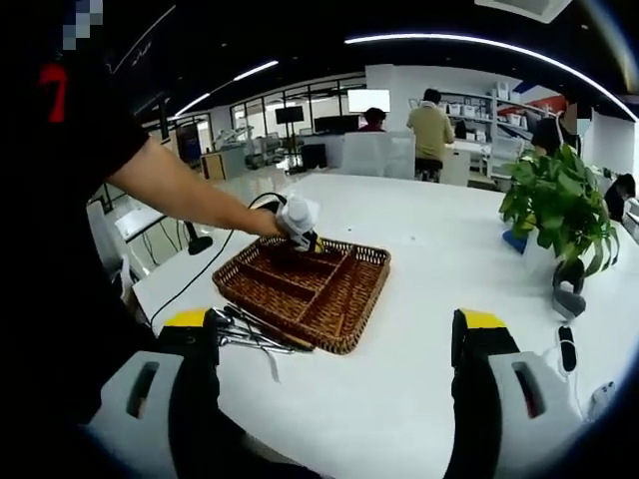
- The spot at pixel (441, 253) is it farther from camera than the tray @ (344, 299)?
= Yes
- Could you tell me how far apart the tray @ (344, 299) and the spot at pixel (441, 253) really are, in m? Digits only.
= 0.298
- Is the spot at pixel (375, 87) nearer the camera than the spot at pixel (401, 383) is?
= No
